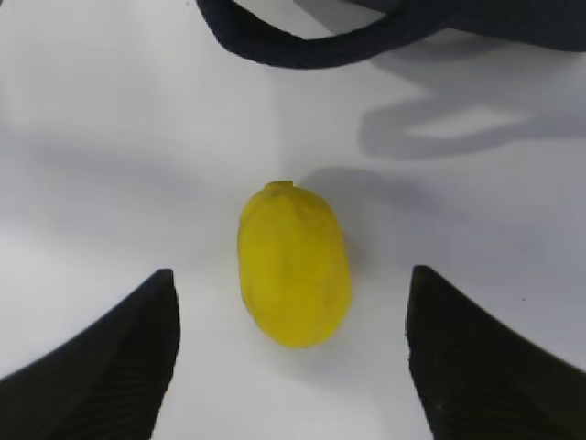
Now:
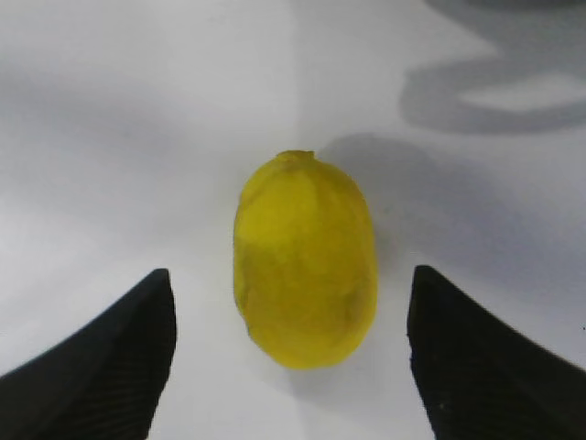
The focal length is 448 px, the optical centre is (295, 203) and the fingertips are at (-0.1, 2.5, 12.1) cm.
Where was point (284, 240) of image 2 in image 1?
[275, 247]
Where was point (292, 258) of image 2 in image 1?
[282, 260]
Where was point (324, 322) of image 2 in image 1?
[309, 307]
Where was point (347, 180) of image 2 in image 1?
[319, 200]
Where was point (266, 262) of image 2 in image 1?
[263, 265]
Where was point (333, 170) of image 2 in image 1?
[308, 193]
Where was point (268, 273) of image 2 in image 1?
[265, 273]
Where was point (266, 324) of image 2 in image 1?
[268, 313]
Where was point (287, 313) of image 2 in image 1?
[281, 302]
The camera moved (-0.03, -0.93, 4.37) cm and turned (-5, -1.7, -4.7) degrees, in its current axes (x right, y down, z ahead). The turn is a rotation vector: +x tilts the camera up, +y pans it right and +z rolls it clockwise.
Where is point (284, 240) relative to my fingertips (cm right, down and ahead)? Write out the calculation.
In image 1: (275, 247)
Lens distortion: small
With the camera's turn undone = (275, 247) rotated by (5, 1.7, 4.7) degrees = (286, 207)
Disparity in y = 207 − 240 = -33 px
Pixels from centre = 207 − 203 = 4 px
Depth = (focal length × move down − pixels from centre × move ahead) ÷ disparity = (448 × (-0.93) − 4 × 4.37) ÷ (-33) = (-416.64 − 17.48) ÷ (-33) = -434.12 ÷ (-33) = 13.2 cm
Right of the camera = (x − centre x) × depth ÷ focal length = (284 − 295) × 13.2 ÷ 448 = -0.3 cm
Down from the camera = (y − centre y) × depth ÷ focal length = (240 − 203) × 13.2 ÷ 448 = 1.1 cm
Offset = (right, down, depth) − fingertips = (-0.3, 1.1, 13.2) − (-0.1, 2.5, 12.1) = (-0.2, -1.4, 1.1) cm
Between the fingers? no
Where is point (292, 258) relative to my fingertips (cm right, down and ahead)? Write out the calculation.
In image 1: (282, 260)
Lens distortion: small
With the camera's turn undone = (282, 260) rotated by (5, 1.7, 4.7) degrees = (292, 220)
Disparity in y = 220 − 258 = -38 px
Pixels from centre = 220 − 203 = 17 px
Depth = (focal length × move down − pixels from centre × move ahead) ÷ disparity = (448 × (-0.93) − 17 × 4.37) ÷ (-38) = (-416.64 − 74.29) ÷ (-38) = -490.93 ÷ (-38) = 12.9 cm
Right of the camera = (x − centre x) × depth ÷ focal length = (292 − 295) × 12.9 ÷ 448 = -0.1 cm
Down from the camera = (y − centre y) × depth ÷ focal length = (258 − 203) × 12.9 ÷ 448 = 1.6 cm
Offset = (right, down, depth) − fingertips = (-0.1, 1.6, 12.9) − (-0.1, 2.5, 12.1) = (0.0, -0.9, 0.8) cm
Between the fingers? maybe
